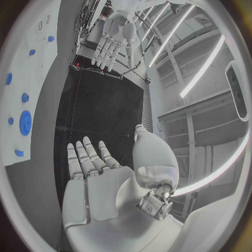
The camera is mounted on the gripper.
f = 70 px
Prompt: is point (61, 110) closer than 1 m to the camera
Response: Yes.

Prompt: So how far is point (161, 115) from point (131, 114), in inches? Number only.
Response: 52.2

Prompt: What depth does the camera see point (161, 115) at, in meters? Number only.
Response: 2.056

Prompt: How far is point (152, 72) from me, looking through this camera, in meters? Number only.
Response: 2.321

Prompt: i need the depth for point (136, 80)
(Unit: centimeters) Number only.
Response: 158.0

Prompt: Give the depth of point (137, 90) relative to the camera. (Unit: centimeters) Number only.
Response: 137.3

